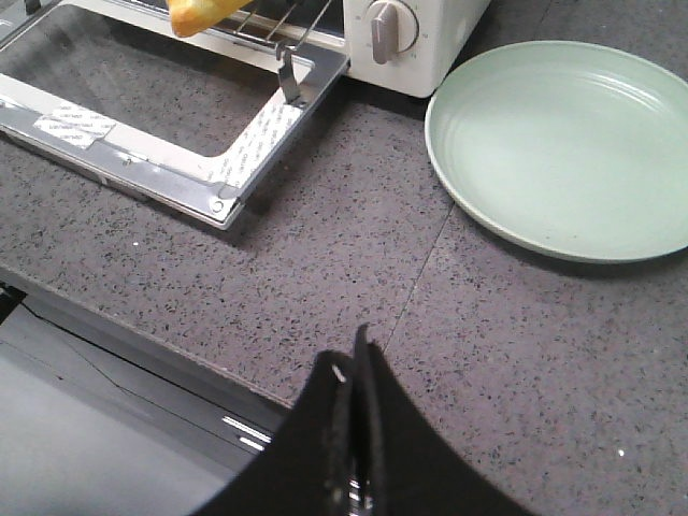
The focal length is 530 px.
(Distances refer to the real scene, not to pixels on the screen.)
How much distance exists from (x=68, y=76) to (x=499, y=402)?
16.38 inches

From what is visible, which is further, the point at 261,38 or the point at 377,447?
the point at 261,38

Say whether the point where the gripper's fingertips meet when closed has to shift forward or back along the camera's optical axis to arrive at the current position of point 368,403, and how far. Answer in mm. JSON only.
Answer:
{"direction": "back", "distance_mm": 28}

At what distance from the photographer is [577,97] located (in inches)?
15.52

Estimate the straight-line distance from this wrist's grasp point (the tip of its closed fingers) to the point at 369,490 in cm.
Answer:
4.0

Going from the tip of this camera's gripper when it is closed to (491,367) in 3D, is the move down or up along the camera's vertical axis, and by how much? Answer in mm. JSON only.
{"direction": "down", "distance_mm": 34}

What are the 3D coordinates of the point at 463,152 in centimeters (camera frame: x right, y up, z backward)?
(8.6, 6.6, -37.2)

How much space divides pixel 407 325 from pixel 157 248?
0.167m

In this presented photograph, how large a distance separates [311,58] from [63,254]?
21.3 cm

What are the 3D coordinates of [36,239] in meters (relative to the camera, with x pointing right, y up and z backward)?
(-0.200, 0.004, -0.351)

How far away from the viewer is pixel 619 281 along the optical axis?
315 millimetres

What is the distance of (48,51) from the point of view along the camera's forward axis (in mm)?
447

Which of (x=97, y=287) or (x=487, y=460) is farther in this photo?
(x=97, y=287)

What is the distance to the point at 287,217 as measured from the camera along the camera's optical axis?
1.157ft

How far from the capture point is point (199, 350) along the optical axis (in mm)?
301

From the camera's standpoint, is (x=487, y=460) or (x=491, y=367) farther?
(x=491, y=367)

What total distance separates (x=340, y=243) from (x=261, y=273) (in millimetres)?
53

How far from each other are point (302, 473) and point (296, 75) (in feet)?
1.119

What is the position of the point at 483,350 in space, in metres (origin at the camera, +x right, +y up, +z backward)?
(0.079, -0.058, -0.295)

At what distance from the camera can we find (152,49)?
1.507ft

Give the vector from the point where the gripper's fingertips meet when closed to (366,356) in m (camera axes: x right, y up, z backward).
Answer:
(0.002, 0.009, 0.008)

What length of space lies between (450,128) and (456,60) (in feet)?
0.302

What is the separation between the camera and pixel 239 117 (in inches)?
16.07

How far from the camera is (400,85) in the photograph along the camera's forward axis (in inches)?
14.62

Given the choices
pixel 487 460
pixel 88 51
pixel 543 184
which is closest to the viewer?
pixel 487 460

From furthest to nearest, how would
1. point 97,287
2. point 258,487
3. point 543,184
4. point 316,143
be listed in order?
point 316,143 > point 543,184 > point 97,287 > point 258,487

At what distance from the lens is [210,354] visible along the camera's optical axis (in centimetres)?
30.0
